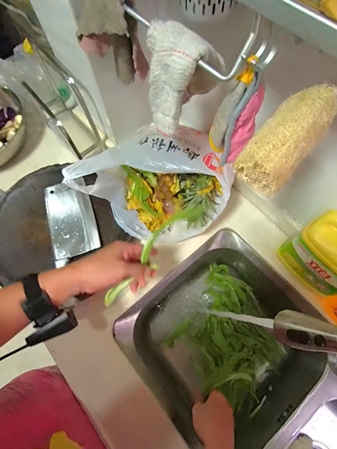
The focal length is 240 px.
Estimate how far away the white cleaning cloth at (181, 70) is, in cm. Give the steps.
Endpoints: (173, 20), (173, 134)
Actual span ≈ 15.4 cm
Apparent span = 134 − 20 = 114 px
Depth = focal length × actual span / apparent span = 240 × 15.4 / 114 = 32.4 cm
